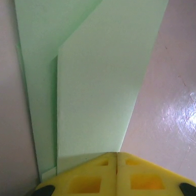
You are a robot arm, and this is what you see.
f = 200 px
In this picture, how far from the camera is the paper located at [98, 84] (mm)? 84 millimetres.
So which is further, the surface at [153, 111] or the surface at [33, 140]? The surface at [153, 111].
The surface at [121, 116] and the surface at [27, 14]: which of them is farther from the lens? The surface at [121, 116].
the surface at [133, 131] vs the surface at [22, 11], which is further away The surface at [133, 131].
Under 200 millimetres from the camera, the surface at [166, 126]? Yes.
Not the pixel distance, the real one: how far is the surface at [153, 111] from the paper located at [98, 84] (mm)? 48 millimetres.
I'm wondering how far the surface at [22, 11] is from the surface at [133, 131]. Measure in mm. 75 millimetres.
